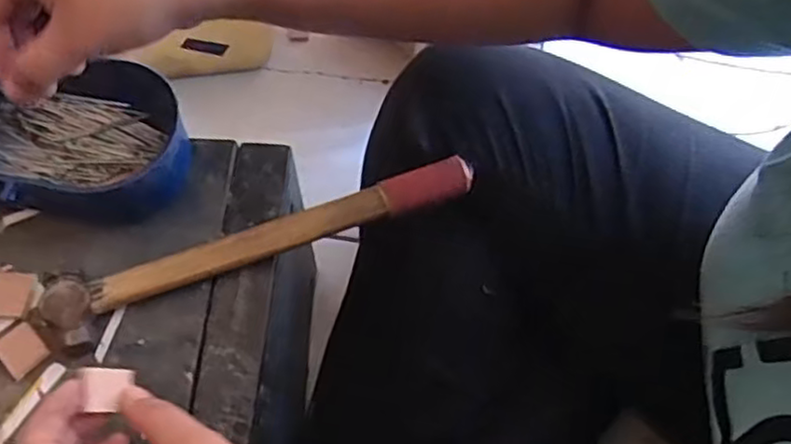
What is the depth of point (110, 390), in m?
0.31
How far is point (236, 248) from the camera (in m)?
0.36
